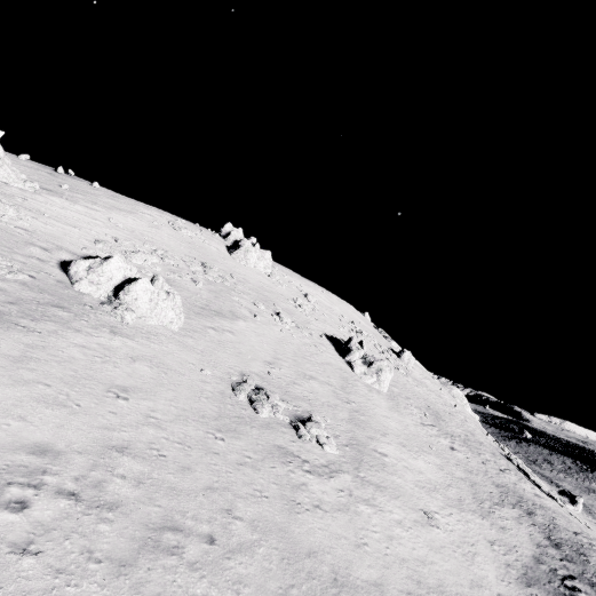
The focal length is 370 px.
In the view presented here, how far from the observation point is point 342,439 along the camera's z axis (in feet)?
75.2

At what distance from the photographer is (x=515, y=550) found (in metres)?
21.5

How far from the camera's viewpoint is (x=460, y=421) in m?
47.3

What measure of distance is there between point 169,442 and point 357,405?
1851cm

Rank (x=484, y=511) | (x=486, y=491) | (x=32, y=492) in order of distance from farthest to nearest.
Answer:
(x=486, y=491)
(x=484, y=511)
(x=32, y=492)

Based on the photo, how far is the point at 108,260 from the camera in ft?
72.3

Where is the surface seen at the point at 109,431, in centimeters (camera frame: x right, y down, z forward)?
(-658, 465, 1317)

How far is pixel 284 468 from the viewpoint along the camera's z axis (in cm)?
1687

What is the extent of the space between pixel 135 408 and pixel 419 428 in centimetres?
2683

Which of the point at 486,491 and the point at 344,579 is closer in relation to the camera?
the point at 344,579

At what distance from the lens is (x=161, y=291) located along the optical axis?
23.4 m

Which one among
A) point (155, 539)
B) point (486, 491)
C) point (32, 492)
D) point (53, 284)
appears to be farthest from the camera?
point (486, 491)

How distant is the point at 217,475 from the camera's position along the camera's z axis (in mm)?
14122

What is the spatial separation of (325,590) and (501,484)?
2540cm

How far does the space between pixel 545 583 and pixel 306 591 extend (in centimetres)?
1589

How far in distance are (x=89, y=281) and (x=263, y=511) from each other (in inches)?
637

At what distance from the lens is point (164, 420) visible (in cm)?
1535

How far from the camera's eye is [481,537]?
69.4 feet

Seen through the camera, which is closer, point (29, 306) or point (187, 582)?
point (187, 582)

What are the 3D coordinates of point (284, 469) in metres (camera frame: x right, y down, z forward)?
(-0.60, 7.64, 16.79)

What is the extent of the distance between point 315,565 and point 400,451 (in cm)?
1545

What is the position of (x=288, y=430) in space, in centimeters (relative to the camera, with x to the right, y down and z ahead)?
(-47, 714, 2019)

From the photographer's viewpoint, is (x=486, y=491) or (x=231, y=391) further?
(x=486, y=491)
